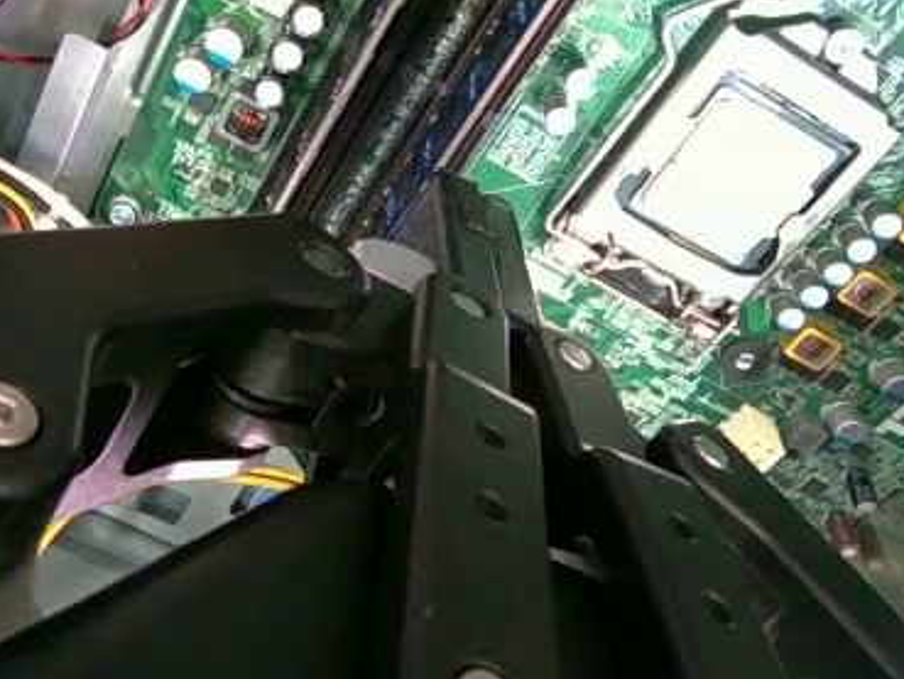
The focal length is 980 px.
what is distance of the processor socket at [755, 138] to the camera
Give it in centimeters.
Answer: The processor socket at [755, 138] has a depth from the camera of 20.2 centimeters.
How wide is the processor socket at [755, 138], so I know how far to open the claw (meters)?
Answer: To fit around the processor socket at [755, 138], the fingers should spread 0.066 meters.
